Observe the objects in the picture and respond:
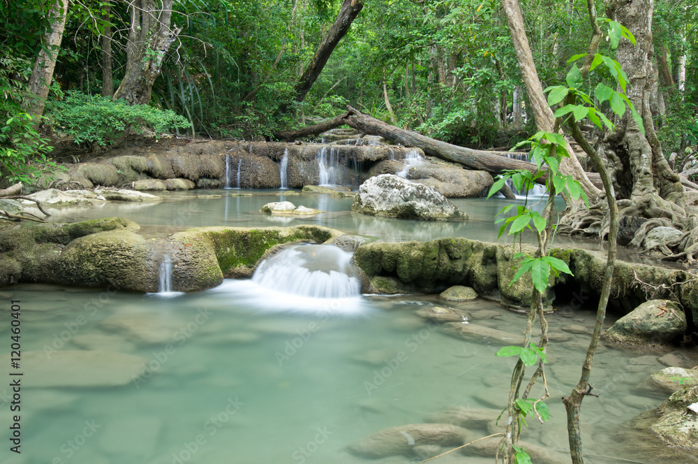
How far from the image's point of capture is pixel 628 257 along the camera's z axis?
16.0 ft

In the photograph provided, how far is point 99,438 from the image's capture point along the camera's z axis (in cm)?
255

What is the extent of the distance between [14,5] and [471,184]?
10.1 meters

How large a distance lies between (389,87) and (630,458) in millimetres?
28376

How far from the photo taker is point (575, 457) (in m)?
1.50

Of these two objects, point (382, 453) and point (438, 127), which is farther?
point (438, 127)

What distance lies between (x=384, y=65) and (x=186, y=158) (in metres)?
7.53

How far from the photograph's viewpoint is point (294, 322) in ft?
14.3

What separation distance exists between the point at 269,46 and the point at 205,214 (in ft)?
33.3

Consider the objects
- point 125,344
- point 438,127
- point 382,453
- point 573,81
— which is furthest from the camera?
point 438,127

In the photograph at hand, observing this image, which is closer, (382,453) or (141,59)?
(382,453)

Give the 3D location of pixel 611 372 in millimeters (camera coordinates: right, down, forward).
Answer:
(1914, 1027, 3406)

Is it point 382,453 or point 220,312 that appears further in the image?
point 220,312

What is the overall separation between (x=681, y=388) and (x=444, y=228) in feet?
13.9

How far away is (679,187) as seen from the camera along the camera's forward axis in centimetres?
619

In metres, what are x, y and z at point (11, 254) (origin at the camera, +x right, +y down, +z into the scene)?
(-3.42, 0.23, 4.73)

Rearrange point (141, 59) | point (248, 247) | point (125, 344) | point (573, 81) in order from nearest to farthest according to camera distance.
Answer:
point (573, 81) → point (125, 344) → point (248, 247) → point (141, 59)

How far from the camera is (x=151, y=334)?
382 cm

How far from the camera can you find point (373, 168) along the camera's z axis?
13.1m

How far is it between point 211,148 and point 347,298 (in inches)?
352

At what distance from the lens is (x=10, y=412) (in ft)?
8.81

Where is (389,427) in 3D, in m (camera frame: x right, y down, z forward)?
(0.24, 1.13, 2.71)

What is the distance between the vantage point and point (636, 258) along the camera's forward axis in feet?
15.9
